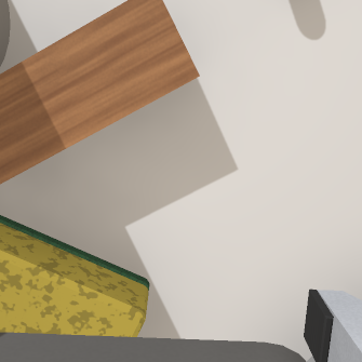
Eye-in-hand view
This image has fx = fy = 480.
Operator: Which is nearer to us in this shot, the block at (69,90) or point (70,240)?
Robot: The block at (69,90) is closest.
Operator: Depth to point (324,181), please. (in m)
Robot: Estimated at 0.184 m.
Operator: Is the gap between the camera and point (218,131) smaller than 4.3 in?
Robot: no
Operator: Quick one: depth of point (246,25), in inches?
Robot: Point (246,25) sits about 6.8 in away.
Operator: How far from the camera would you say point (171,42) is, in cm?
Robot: Roughly 14.8 cm.
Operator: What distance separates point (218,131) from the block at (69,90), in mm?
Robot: Close to 57 mm.
